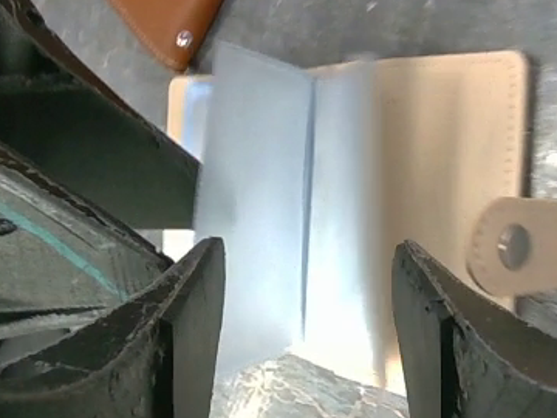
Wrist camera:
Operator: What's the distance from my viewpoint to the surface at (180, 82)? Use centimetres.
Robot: 26.3
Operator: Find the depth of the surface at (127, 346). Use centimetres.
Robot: 8.7
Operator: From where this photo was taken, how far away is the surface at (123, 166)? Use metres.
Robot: 0.176
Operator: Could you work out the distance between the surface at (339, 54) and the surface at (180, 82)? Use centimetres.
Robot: 8.3
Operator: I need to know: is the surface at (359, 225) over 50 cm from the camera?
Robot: Nope.
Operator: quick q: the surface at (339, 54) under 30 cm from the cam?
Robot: Yep.
